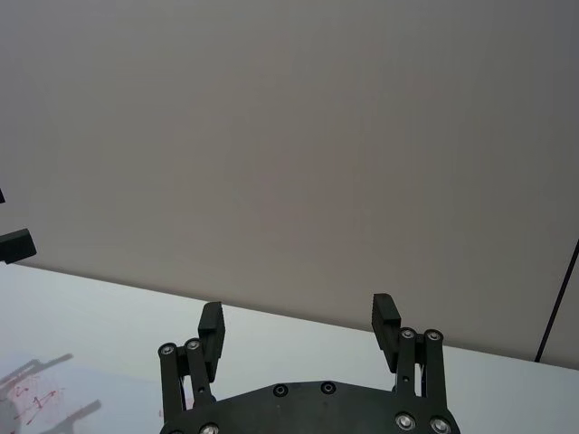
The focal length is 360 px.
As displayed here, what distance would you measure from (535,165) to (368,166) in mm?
147

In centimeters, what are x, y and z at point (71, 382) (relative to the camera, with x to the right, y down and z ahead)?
(-22.4, 17.2, 36.7)

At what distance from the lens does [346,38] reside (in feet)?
1.038

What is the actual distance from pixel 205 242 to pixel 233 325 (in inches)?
4.37

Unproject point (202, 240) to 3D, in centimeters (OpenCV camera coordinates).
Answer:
(-10.9, 2.9, 45.7)

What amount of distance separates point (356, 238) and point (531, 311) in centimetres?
20.0

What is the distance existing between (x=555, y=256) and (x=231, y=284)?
0.365 meters

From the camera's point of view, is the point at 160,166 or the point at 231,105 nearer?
the point at 231,105

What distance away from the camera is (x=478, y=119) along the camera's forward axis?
315 mm

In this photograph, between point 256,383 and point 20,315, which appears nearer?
point 256,383

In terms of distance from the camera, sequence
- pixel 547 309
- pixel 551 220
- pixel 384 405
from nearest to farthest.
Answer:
1. pixel 384 405
2. pixel 551 220
3. pixel 547 309

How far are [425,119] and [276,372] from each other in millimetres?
298

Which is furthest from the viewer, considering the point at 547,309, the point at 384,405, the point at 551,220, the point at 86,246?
the point at 86,246

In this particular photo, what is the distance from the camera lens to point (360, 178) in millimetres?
367

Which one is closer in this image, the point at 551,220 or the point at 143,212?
the point at 551,220

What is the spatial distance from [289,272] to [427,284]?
16.0 cm

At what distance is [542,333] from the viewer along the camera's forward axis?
385mm

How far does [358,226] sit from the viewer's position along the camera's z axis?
390 mm

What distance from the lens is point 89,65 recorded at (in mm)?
394

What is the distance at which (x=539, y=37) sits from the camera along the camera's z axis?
279 millimetres

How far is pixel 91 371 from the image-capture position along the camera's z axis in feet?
1.243

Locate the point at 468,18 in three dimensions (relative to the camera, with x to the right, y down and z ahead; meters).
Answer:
(0.147, -0.162, 0.287)

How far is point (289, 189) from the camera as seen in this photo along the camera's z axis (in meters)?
0.394
